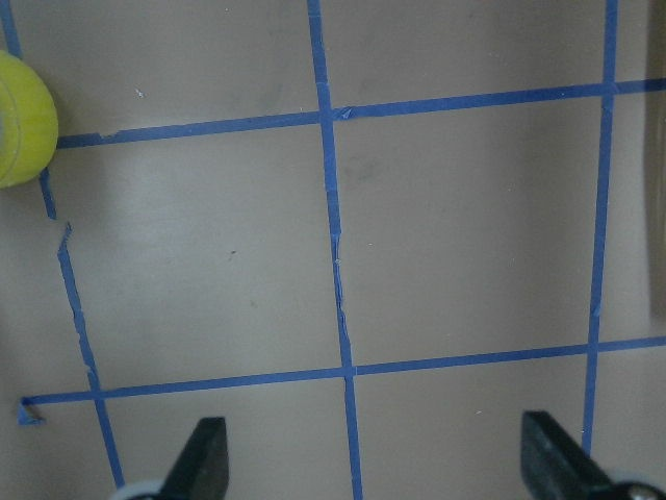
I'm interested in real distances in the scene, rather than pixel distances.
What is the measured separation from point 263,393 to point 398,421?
0.138m

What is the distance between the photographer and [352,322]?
0.460 meters

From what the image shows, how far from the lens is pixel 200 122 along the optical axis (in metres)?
0.406

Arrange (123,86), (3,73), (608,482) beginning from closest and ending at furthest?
(608,482), (3,73), (123,86)

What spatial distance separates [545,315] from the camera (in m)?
0.462

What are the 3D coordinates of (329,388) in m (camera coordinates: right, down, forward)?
(-0.006, 0.136, 0.478)

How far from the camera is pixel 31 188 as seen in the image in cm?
41.7

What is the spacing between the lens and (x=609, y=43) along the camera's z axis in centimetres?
39.6

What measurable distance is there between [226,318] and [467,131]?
0.275 meters

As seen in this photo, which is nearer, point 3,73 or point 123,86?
point 3,73

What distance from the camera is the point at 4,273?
43.7 cm

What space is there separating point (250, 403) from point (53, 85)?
0.333 meters

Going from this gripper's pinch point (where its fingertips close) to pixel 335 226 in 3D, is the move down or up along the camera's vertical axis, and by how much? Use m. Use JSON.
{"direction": "up", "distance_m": 0.079}

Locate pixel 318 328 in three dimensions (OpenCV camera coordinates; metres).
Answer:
(-0.015, 0.075, 0.461)

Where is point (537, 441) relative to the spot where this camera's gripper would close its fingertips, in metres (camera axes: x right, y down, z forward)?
(0.044, -0.005, -0.027)

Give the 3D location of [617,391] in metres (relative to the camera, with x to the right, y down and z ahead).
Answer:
(0.285, 0.142, 0.487)

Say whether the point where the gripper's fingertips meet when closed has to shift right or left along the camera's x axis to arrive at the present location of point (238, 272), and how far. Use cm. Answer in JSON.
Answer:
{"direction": "left", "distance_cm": 10.0}

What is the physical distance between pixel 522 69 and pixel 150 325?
1.313ft

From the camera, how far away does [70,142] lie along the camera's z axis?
408 millimetres

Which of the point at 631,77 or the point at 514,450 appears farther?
the point at 514,450

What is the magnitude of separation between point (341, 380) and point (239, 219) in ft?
0.611

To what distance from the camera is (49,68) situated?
39.2cm

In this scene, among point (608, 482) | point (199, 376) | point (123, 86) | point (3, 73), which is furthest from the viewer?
point (199, 376)

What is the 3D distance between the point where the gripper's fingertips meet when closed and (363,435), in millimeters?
360

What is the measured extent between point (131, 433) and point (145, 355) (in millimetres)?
91

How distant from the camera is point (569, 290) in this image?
0.456 meters

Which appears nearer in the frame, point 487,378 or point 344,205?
point 344,205
